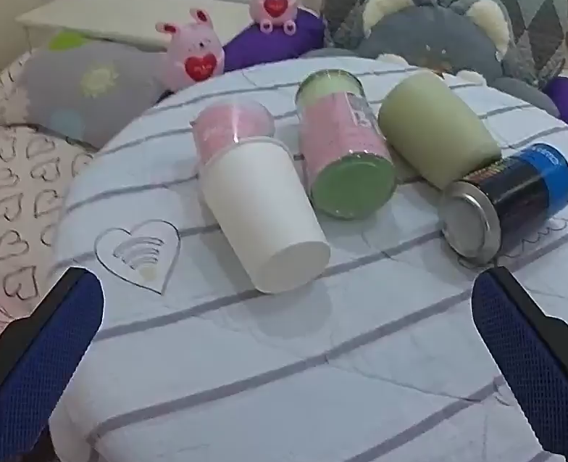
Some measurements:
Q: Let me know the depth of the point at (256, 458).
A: About 21.2 centimeters from the camera.
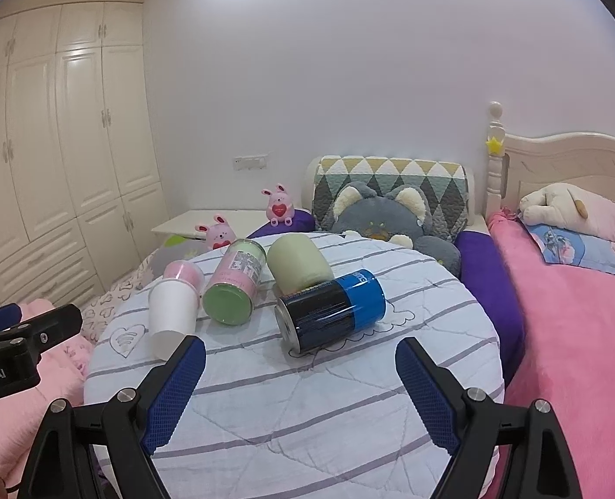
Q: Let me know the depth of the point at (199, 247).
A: About 121.3 centimeters from the camera.
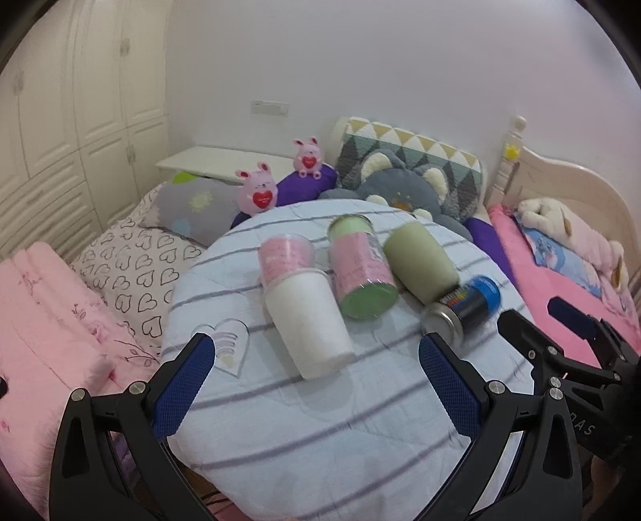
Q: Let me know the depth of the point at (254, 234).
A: About 36.9 centimeters from the camera.
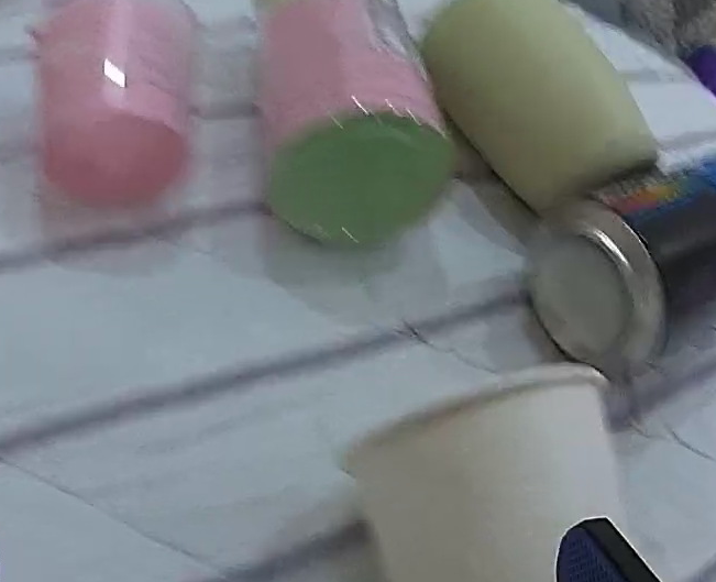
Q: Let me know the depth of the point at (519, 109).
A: About 26.1 centimeters from the camera.
